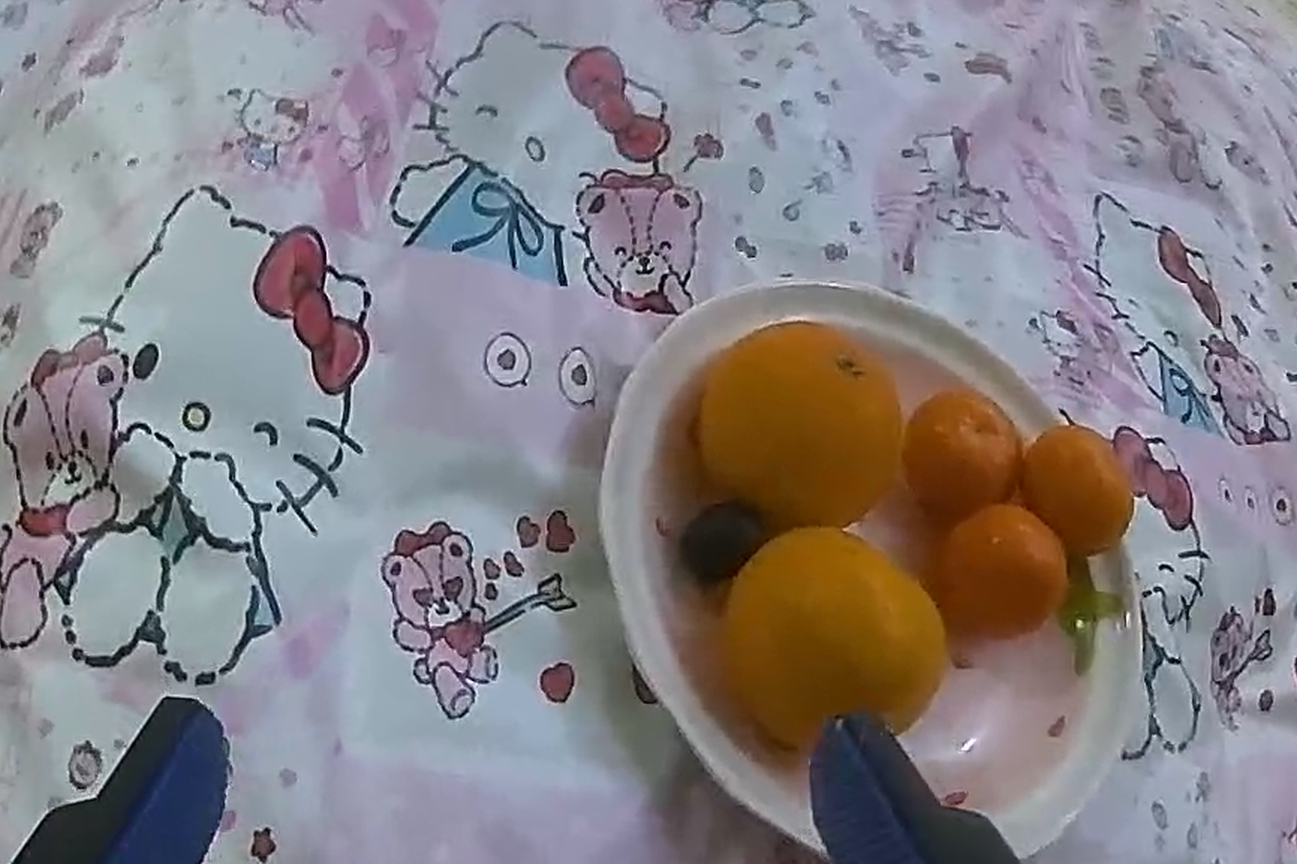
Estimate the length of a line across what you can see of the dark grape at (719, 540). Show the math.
Physical size ≈ 2.5 cm
Edges: (687, 573), (750, 509)
Size in pixels = sqrt((750 - 687)^2 + (573 - 509)^2) = 90 px
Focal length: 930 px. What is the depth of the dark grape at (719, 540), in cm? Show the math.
Distance = focal length * physical size / size in pixels = 930 * 2.5 / 90 = 25.8 cm
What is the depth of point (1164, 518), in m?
0.302
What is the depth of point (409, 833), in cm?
19.7
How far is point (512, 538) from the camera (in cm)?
24.9
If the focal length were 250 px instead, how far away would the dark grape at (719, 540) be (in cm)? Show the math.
Distance = focal length * physical size / size in pixels = 250 * 2.5 / 90 = 6.9 cm
